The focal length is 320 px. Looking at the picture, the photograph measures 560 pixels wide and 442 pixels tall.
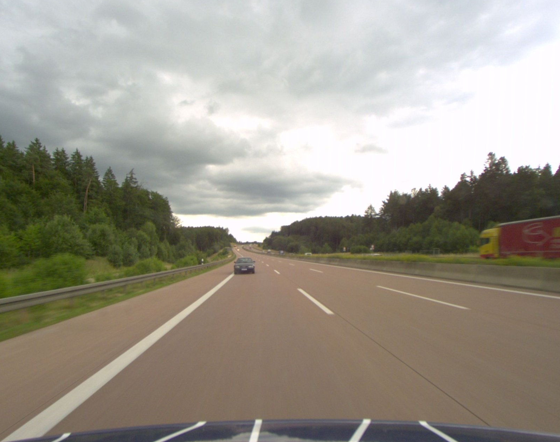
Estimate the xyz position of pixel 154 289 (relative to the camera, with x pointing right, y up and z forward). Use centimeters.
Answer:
(-620, -338, 1506)

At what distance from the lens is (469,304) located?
9.75 m

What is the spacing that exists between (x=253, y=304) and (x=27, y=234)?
159 feet

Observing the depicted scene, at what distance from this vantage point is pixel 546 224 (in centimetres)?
2545

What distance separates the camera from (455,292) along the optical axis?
12.2 m

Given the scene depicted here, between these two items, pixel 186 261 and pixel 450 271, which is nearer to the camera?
pixel 450 271

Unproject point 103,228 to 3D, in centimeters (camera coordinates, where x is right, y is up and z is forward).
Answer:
(-3980, -185, 6949)

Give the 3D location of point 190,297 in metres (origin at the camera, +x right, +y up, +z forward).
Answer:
(-3.71, -3.14, 12.64)

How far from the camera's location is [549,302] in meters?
9.82

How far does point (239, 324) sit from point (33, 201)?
71.1m

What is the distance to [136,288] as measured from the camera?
1460cm

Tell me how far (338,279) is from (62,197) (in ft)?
270

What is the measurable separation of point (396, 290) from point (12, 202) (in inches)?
2792

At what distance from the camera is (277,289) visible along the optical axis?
14.7 m

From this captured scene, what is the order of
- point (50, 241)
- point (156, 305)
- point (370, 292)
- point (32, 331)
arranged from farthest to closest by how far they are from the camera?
1. point (50, 241)
2. point (370, 292)
3. point (156, 305)
4. point (32, 331)

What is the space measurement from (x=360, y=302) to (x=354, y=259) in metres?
23.9

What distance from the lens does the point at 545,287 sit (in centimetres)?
1159

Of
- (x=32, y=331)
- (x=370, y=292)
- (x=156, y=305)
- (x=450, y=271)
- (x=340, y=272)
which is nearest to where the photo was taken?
(x=32, y=331)

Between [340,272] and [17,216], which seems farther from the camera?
[17,216]

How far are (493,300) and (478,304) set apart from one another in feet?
3.91

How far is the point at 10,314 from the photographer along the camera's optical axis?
21.3ft

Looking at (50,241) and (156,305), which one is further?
(50,241)

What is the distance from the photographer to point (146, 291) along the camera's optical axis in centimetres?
1430
